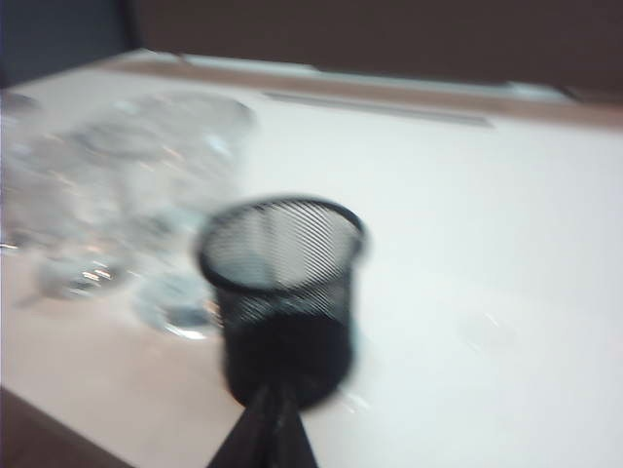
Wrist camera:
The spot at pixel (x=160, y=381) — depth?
About 27.4 centimeters
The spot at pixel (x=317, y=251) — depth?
About 27.6 centimeters
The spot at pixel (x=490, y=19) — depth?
About 65.6 centimeters
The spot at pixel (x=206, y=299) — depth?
About 32.9 centimeters
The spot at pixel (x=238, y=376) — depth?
About 26.1 centimeters
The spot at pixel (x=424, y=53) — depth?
About 72.9 centimeters
